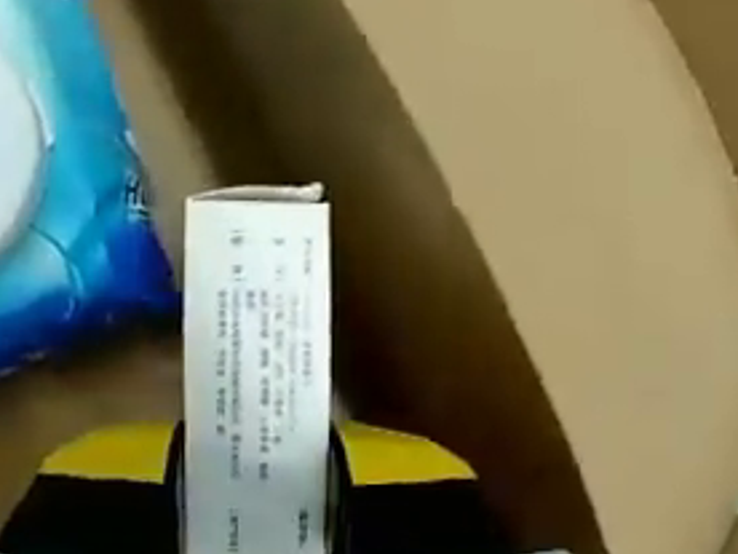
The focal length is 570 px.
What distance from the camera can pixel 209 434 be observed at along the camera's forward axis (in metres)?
0.099

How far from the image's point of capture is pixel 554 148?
0.106 metres

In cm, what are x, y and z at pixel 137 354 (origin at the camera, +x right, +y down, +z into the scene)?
(-6.4, 2.4, 15.0)

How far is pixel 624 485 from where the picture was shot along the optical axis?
9.9 cm

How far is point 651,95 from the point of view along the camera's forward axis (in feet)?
0.478

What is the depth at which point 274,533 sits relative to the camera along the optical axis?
103 mm

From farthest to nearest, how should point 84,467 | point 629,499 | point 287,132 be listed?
1. point 287,132
2. point 629,499
3. point 84,467

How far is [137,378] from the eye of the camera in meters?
0.150

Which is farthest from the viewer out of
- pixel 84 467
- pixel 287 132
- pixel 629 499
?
pixel 287 132

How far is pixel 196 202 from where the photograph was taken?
9.9 cm

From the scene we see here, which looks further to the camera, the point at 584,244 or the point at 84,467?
the point at 584,244

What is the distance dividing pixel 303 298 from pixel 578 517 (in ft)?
0.227

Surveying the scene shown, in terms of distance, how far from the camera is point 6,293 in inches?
3.90

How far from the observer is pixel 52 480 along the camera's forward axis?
0.073m

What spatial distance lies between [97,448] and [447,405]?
0.240ft

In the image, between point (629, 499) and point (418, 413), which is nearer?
point (629, 499)

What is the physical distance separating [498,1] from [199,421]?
0.343 feet

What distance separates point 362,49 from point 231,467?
0.078 meters

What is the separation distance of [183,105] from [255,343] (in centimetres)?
9.1

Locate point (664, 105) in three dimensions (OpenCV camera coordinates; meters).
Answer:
(0.093, -0.046, 0.150)

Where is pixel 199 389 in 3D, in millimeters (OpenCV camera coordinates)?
(-30, 21, 99)

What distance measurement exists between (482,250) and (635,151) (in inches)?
2.77
